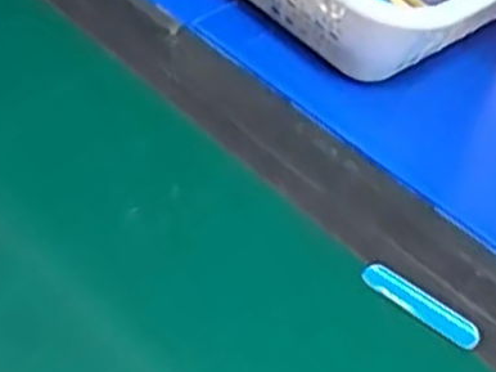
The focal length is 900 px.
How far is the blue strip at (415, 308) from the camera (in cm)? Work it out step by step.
Edge pixels: (363, 269), (478, 343)
True size ≈ 7.1 cm
Size in pixels = √((478 - 363)² + (343 - 269)²) = 137 px
Distance = focal length × true size / size in pixels = 900 × 7.1 / 137 = 46.6 cm
